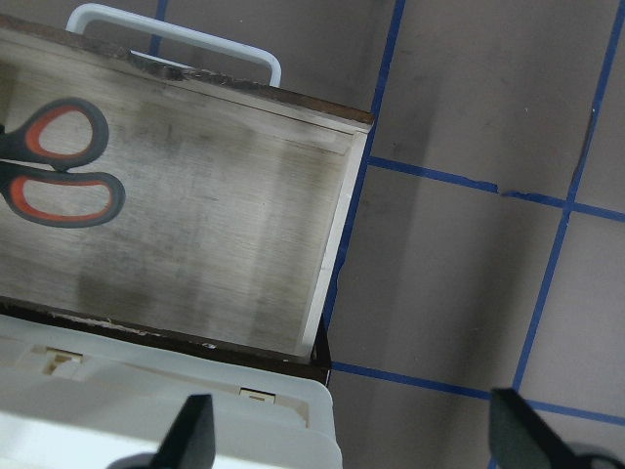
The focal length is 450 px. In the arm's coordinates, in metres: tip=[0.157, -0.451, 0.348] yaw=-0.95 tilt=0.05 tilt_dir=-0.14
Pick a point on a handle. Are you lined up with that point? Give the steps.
Handle: pixel (14, 175)
Where the gripper would land: (323, 295)
Error right in the picture ≈ -0.253 m
Error up in the picture ≈ 0.101 m
Picture right, in the arm's axes = (cos(yaw), sin(yaw)) = (cos(-0.95), sin(-0.95)) = (0.582, -0.813)
Picture up, in the arm's axes = (-sin(yaw), cos(yaw)) = (0.813, 0.582)
Move = error right × picture right + error up × picture up = -0.253 × (0.582, -0.813) + 0.101 × (0.813, 0.582) = (-0.065, 0.264) m
New position = tip + move = (0.157, -0.451) + (-0.065, 0.264) = (0.092, -0.187) m
Length of the move = √((-0.065)² + 0.264²) = 0.272 m
Lined up (within 0.02 m)? 0.272 ≥ 0.02, so no
